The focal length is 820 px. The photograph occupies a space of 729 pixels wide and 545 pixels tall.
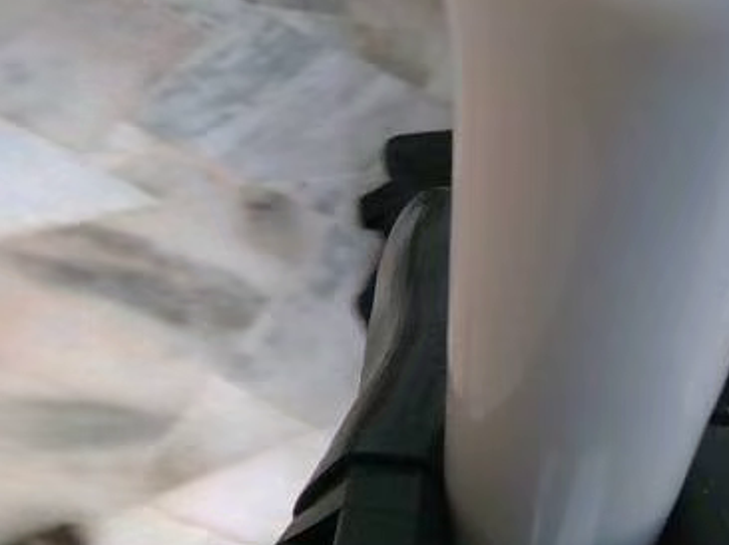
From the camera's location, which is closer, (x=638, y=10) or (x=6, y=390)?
(x=638, y=10)

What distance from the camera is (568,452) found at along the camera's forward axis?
60mm

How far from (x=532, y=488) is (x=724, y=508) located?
0.052ft

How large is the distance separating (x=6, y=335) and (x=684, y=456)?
0.890m

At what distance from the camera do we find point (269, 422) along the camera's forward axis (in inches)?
33.32

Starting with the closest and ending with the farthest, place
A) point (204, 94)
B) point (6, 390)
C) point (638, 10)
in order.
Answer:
point (638, 10) < point (6, 390) < point (204, 94)

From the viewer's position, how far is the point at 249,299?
3.028ft

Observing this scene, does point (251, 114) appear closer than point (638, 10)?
No

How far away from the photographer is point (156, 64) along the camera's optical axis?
1106mm

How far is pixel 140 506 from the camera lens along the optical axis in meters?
0.776

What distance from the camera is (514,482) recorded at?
0.064m

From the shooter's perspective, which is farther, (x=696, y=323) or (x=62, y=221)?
(x=62, y=221)

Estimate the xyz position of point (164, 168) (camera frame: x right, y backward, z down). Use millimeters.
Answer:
(-231, -1004, -120)

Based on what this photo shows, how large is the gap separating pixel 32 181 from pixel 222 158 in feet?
0.689

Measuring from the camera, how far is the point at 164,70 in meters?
1.104

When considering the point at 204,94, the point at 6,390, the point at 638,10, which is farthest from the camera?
the point at 204,94

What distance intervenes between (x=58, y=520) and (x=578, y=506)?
77.8 cm

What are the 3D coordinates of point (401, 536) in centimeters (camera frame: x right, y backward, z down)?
(0.3, -6.5, 2.2)

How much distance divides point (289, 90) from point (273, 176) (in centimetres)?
16.3

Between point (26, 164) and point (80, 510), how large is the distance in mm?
410

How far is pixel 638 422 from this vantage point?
0.192ft

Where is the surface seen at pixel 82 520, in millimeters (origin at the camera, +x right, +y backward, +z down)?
(-255, -758, 227)

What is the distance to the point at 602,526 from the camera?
0.212 feet
